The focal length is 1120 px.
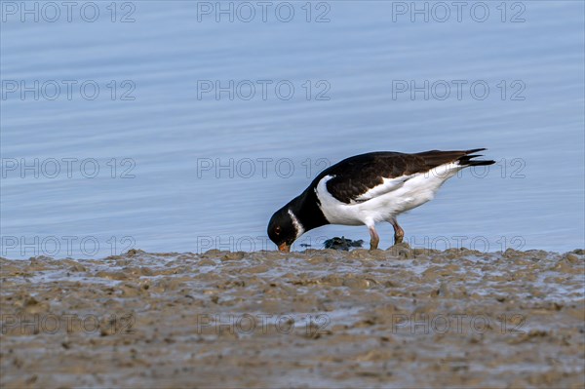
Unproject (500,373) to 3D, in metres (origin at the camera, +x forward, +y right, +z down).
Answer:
(6.77, 1.26, 1.09)

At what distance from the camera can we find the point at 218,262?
10703mm

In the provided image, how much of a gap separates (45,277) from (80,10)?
16.4 meters

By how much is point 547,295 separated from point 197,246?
19.7 feet

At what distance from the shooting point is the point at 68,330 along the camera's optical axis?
26.1 feet

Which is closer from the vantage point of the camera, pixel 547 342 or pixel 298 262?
pixel 547 342

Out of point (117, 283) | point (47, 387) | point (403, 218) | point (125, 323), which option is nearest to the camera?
point (47, 387)

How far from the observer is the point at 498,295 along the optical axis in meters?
8.80

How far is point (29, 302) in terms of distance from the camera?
8.57m

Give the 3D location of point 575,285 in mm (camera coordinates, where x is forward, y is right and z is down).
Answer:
(9250, 2340, 749)

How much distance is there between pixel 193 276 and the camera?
32.3 ft

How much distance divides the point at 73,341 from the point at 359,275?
9.19 feet

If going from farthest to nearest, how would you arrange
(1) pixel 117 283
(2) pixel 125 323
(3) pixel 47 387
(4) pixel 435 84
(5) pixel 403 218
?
1. (4) pixel 435 84
2. (5) pixel 403 218
3. (1) pixel 117 283
4. (2) pixel 125 323
5. (3) pixel 47 387

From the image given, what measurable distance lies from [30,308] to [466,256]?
435cm

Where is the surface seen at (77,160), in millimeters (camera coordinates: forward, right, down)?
(17438, -3349, -532)

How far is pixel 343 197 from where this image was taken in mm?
12898

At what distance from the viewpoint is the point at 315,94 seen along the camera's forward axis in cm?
1992

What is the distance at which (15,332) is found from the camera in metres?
7.89

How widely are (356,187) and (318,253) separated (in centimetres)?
143

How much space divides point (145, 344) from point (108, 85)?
13539 mm

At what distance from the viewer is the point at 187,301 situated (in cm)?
873

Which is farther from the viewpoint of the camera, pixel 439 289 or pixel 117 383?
pixel 439 289
